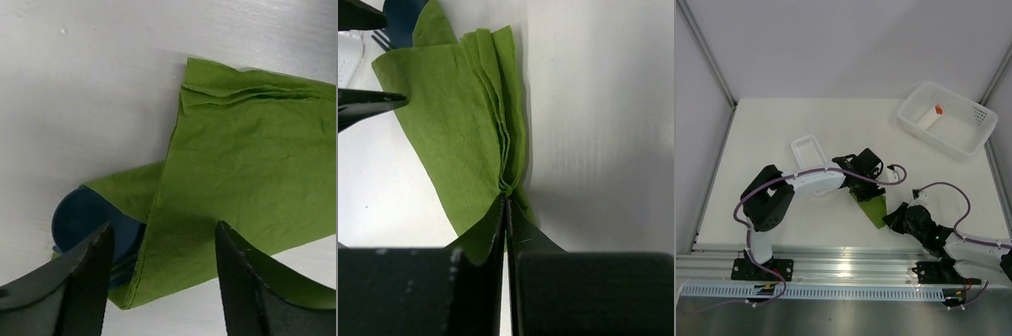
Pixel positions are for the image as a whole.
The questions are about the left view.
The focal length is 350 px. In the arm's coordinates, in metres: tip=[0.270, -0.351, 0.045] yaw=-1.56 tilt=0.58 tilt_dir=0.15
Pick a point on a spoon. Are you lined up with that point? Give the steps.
Spoon: at (78, 223)
Going straight down, the gripper lands at: (166, 213)
Error right in the picture ≈ -0.042 m
Error up in the picture ≈ -0.005 m
Picture right, in the arm's axes = (cos(yaw), sin(yaw)) = (cos(-1.56), sin(-1.56)) = (0.011, -1.000)
Picture up, in the arm's axes = (-sin(yaw), cos(yaw)) = (1.000, 0.011)
Move = error right × picture right + error up × picture up = -0.042 × (0.011, -1.000) + (-0.005) × (1.000, 0.011) = (-0.005, 0.042) m
Target = tip + move = (0.270, -0.351) + (-0.005, 0.042) = (0.265, -0.309) m
Distance to move = √((-0.005)² + 0.042²) = 0.042 m
Lined up (within 0.02 m)? 0.042 ≥ 0.02, so no
